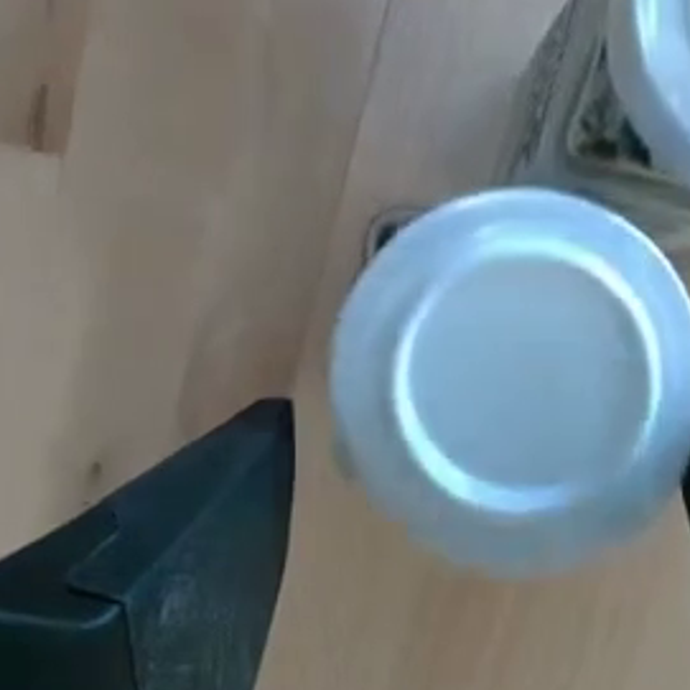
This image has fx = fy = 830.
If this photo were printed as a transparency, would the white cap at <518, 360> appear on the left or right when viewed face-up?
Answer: right
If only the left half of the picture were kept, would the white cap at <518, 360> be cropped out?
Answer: yes
